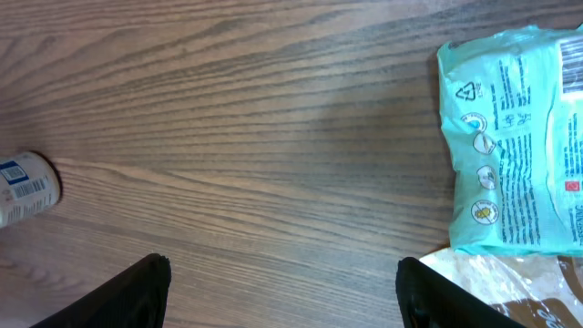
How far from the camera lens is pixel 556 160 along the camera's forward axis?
0.488 ft

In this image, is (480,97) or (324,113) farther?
(324,113)

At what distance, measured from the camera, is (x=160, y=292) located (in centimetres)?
8.6

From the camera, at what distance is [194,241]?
28.3 centimetres

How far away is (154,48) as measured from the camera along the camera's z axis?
0.765ft

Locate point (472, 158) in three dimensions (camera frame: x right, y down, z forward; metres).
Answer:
(0.102, -0.002, 0.163)

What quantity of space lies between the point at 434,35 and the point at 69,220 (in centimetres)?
40.2

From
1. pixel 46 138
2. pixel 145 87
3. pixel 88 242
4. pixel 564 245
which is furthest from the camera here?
pixel 88 242

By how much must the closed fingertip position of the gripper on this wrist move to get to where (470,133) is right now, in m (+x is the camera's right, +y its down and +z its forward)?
(0.101, -0.051, 0.068)

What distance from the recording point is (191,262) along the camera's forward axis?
29.3 cm

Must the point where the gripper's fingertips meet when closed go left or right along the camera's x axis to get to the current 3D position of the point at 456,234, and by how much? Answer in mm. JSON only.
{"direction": "right", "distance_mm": 96}

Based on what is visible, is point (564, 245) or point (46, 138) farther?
point (46, 138)

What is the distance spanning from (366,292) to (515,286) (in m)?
0.100

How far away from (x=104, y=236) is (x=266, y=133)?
0.239 meters

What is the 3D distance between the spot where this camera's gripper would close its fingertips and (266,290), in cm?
19.7

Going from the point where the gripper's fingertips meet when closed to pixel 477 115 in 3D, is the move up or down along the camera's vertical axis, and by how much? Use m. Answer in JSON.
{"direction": "up", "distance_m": 0.060}

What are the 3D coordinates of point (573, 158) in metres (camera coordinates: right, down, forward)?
(0.142, -0.002, 0.147)

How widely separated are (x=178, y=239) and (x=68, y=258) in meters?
0.185

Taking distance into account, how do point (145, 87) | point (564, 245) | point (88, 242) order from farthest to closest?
point (88, 242), point (145, 87), point (564, 245)

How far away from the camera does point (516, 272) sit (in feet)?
0.580

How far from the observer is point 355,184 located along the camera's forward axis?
8.38 inches

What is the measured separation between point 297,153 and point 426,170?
0.089 meters

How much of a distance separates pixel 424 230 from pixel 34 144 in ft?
1.290

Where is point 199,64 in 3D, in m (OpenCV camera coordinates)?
(-0.068, -0.075, 0.224)

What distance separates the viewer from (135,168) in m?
0.279

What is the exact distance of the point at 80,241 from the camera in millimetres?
344
